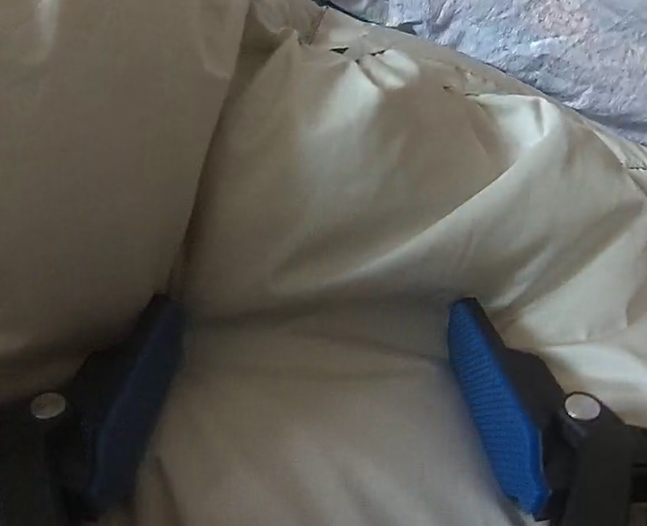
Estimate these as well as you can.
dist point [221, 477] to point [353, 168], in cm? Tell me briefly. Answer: Taking depth into account, point [221, 477] and point [353, 168] are 7.2cm apart.
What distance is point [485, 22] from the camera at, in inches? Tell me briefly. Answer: The estimated depth of point [485, 22] from the camera is 12.8in.
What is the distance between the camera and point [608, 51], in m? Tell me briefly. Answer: The camera sees point [608, 51] at a depth of 0.315m.
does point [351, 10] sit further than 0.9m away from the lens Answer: No
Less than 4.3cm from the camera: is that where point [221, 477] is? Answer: No
